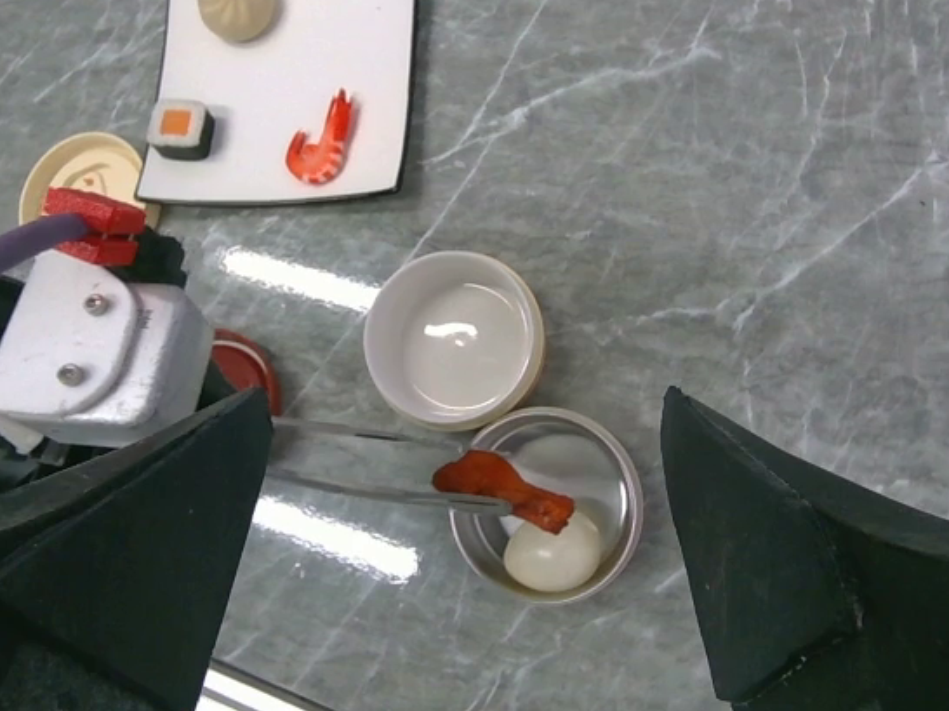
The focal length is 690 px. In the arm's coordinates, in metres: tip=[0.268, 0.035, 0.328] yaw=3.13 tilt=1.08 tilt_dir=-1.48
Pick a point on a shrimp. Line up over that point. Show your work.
Shrimp: pixel (317, 164)
Going straight down, the gripper lands at: (572, 440)
Gap right in the image ≈ -0.182 m
Gap up in the image ≈ 0.202 m
Image right, in the arm's axes = (cos(yaw), sin(yaw)) = (cos(3.13), sin(3.13)) = (-1.000, 0.012)
Image up, in the arm's axes = (-sin(yaw), cos(yaw)) = (-0.012, -1.000)
Move = gap right × image right + gap up × image up = -0.182 × (-1.000, 0.012) + 0.202 × (-0.012, -1.000) = (0.180, -0.204) m
Target = tip + move = (0.268, 0.035) + (0.180, -0.204) = (0.448, -0.169) m
Length of the move = √(0.180² + (-0.204)²) = 0.272 m
Lined up before moving (within 0.02 m)? 0.272 ≥ 0.02, so no
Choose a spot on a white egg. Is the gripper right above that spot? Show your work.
White egg: pixel (544, 560)
Going straight down, the gripper lands at: (572, 440)
Gap right in the image ≈ -0.014 m
Gap up in the image ≈ -0.070 m
Image right, in the arm's axes = (cos(yaw), sin(yaw)) = (cos(3.13), sin(3.13)) = (-1.000, 0.012)
Image up, in the arm's axes = (-sin(yaw), cos(yaw)) = (-0.012, -1.000)
Move = gap right × image right + gap up × image up = -0.014 × (-1.000, 0.012) + (-0.070) × (-0.012, -1.000) = (0.015, 0.070) m
Target = tip + move = (0.268, 0.035) + (0.015, 0.070) = (0.283, 0.105) m
Length of the move = √(0.015² + 0.070²) = 0.072 m
Lined up (within 0.02 m)? 0.072 ≥ 0.02, so no
